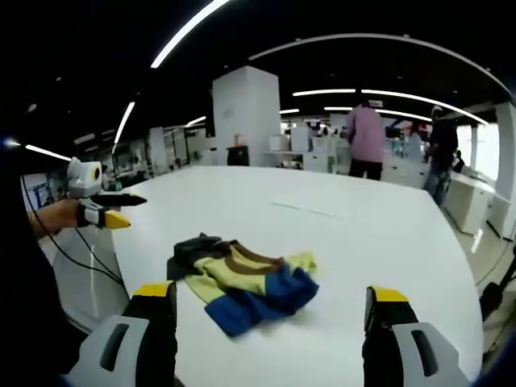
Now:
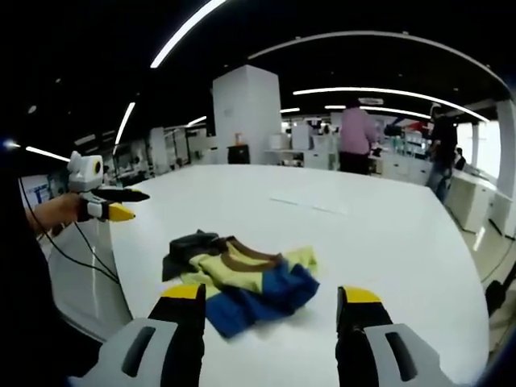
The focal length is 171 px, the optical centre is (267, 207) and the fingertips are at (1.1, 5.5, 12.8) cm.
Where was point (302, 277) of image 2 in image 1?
[302, 280]
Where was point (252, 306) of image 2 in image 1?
[257, 307]
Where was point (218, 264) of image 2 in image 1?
[222, 267]
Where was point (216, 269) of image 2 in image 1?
[220, 272]
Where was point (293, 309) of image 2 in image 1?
[294, 309]
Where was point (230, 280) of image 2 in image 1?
[235, 282]
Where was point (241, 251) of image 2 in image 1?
[244, 254]
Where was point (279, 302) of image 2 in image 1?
[283, 304]
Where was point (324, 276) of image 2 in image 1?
[324, 278]
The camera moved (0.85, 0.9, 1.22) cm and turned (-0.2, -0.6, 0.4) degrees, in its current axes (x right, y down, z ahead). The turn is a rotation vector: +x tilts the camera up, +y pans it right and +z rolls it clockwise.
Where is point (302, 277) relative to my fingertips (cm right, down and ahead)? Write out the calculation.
In image 1: (302, 280)
Lens distortion: small
Without the rotation = (302, 280) rotated by (0.2, 0.6, -0.4) degrees = (304, 279)
Parallax in x = 304 − 302 = 2 px, too small to triangulate
Depth by eye ≈ 21.7 cm
Right of the camera ≈ 4.8 cm
Down from the camera ≈ 9.6 cm
From the fingertips = (right, down, depth) − fingertips = (4.8, 9.6, 21.7) − (1.1, 5.5, 12.8) = (3.7, 4.1, 8.9) cm
If I closed now, would that point be between the fingertips? no
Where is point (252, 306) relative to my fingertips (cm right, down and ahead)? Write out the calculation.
In image 1: (257, 307)
Lens distortion: too large to triangulate
Depth by eye ≈ 20.5 cm
Right of the camera ≈ -2.0 cm
Down from the camera ≈ 13.6 cm
From the fingertips = (right, down, depth) − fingertips = (-2.0, 13.6, 20.5) − (1.1, 5.5, 12.8) = (-3.1, 8.1, 7.7) cm
If I closed now, would that point be between the fingertips? no
